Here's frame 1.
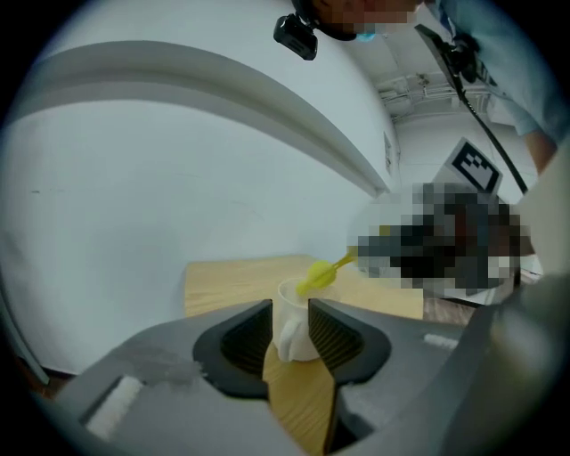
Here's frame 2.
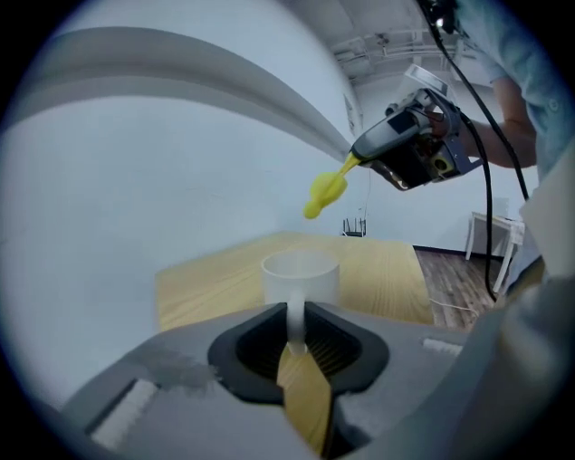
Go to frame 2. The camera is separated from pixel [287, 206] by 80.9 centimetres.
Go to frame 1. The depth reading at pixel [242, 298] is 27.1 centimetres.
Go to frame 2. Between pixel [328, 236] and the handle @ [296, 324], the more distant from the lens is pixel [328, 236].
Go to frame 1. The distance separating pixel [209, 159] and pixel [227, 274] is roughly 41.1 centimetres.
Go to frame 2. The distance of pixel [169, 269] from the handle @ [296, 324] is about 44.7 centimetres.
